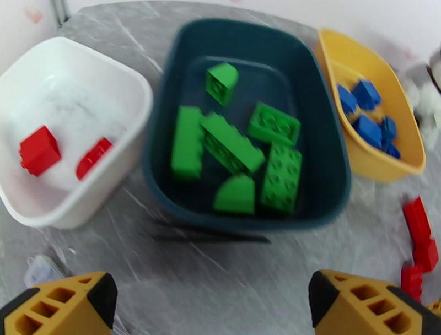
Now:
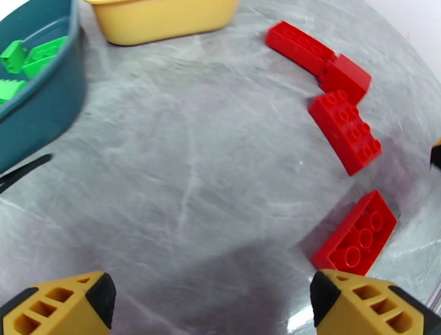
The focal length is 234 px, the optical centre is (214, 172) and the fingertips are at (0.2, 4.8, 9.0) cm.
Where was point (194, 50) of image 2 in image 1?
[370, 197]
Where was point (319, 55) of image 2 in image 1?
[423, 233]
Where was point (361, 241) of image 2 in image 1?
out of view
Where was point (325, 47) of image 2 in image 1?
[429, 228]
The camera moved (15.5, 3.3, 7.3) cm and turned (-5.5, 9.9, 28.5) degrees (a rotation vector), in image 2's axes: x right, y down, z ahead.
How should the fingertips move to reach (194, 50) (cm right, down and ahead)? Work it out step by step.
Same point in image 1: (370, 197)
Lens distortion: too large to triangulate
Depth ~ 18.9 cm
Right of the camera ~ -1.9 cm
Down from the camera ~ -11.0 cm
Offset = (right, down, depth) - fingertips = (-1.9, -11.0, 18.9) - (0.2, 4.8, 9.0) = (-2.1, -15.8, 9.9) cm
If I closed now, would that point be between the fingertips? no
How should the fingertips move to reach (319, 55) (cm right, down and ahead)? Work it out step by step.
Same point in image 1: (423, 233)
Lens distortion: small
Without the rotation = (423, 233) rotated by (5.5, -9.9, -28.5) degrees = (359, 120)
Shift in y = 120 - 55 = 65 px
Pixels from centre = 120 - 172 = -52 px
Depth = (focal length * move down - pixels from centre * move ahead) / shift = (234 * 3.3 - (-52) * 7.3) / 65 = (772.2 - (-379.6)) / 65 = 1151.8 / 65 = 17.7 cm
Right of the camera ~ 9.7 cm
Down from the camera ~ -10.8 cm
Offset = (right, down, depth) - fingertips = (9.7, -10.8, 17.7) - (0.2, 4.8, 9.0) = (9.5, -15.6, 8.7) cm
If I closed now, would that point be between the fingertips? no
